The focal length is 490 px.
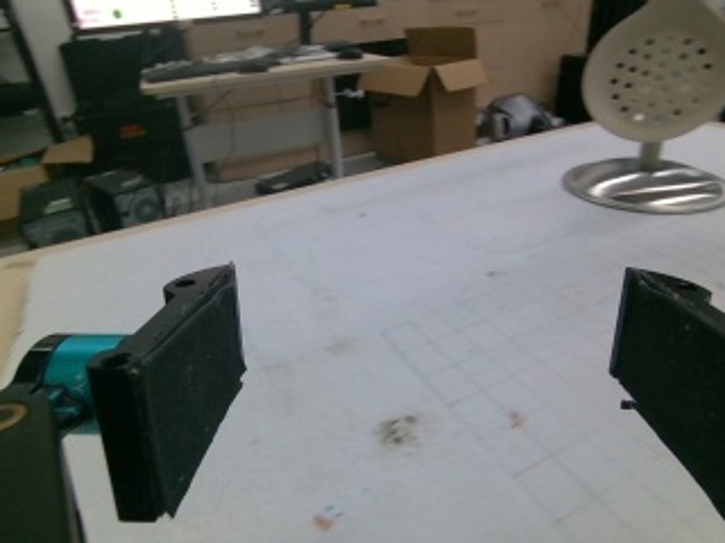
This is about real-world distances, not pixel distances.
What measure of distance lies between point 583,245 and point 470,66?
206.4 centimetres

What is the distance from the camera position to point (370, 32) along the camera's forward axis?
2515 mm

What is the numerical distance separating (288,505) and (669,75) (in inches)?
17.04

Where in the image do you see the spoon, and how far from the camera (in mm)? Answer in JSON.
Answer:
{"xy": [660, 73], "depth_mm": 400}

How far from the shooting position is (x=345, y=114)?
8.772ft

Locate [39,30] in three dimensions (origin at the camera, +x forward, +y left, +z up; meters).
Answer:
(2.483, 1.606, 1.202)

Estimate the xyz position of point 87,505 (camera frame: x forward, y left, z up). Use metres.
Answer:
(0.209, 0.116, -0.099)

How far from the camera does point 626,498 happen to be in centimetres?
18.9

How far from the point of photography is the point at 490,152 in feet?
1.994

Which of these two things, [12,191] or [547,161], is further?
[12,191]

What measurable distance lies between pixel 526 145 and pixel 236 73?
118.7 centimetres

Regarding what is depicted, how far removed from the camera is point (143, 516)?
0.225 ft

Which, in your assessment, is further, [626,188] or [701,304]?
[626,188]

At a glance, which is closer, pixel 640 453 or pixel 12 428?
pixel 12 428

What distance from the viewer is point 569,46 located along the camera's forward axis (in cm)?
303.7

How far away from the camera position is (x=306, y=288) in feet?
1.161

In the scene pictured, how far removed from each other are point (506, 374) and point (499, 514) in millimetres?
83

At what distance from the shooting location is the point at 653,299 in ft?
0.284
